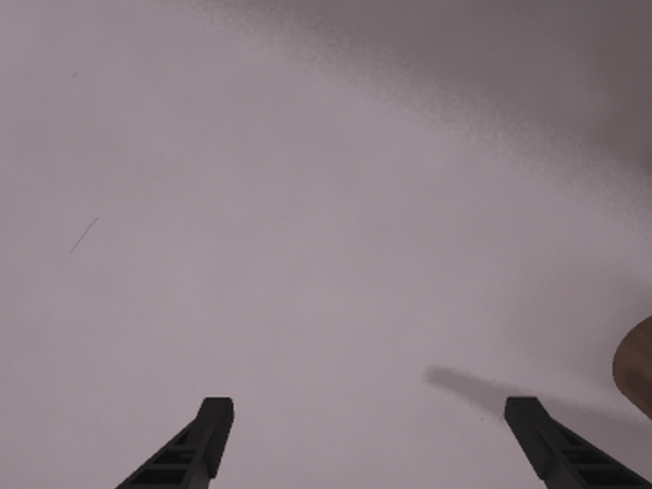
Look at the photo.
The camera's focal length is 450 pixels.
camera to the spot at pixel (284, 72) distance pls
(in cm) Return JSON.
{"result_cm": 16.7}
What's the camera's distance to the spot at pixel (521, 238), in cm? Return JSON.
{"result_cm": 18.2}
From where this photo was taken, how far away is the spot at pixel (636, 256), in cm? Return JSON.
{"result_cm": 18.4}
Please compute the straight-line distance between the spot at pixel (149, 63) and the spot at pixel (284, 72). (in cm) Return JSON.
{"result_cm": 4.8}
